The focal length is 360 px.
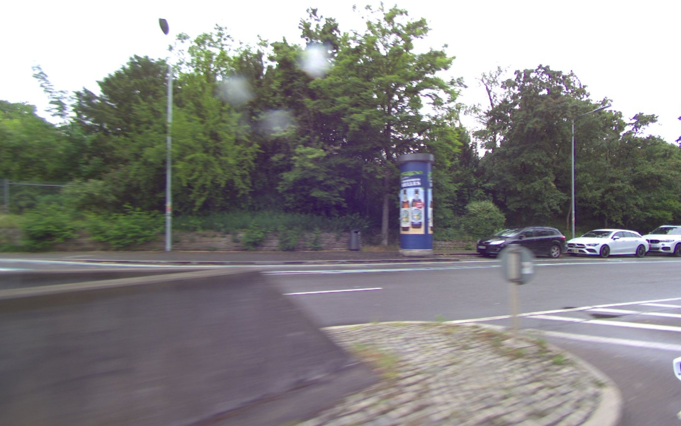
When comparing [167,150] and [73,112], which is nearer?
[167,150]

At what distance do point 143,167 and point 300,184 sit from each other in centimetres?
679

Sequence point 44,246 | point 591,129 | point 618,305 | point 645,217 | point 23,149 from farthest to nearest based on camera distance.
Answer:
point 645,217 > point 591,129 > point 23,149 > point 44,246 > point 618,305

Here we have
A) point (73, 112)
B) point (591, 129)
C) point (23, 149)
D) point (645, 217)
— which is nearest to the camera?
point (23, 149)

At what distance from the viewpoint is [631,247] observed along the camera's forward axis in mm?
19092

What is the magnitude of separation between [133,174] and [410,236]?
39.1 ft

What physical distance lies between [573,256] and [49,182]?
957 inches

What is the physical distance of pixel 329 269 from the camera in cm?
1081

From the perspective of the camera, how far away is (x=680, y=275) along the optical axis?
34.8 feet

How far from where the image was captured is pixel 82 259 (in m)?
11.5

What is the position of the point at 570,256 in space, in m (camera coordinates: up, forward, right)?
(-1.93, 16.59, 10.69)

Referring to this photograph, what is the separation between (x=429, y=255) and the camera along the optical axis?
14602mm

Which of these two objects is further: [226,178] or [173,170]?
[226,178]

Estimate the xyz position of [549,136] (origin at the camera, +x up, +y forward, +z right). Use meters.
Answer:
(4.52, 21.95, 12.77)

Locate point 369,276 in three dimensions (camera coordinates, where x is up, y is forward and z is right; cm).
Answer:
(-161, 940, 75)

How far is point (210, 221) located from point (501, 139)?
1852cm

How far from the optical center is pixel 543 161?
2320cm

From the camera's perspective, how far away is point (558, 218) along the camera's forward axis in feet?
91.7

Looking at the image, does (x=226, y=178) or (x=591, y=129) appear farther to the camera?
(x=591, y=129)

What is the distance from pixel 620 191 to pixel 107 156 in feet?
105

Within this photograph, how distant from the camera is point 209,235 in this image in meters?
15.9

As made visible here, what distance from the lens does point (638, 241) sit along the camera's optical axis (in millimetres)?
19226

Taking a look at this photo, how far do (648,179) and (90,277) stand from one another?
33195 mm
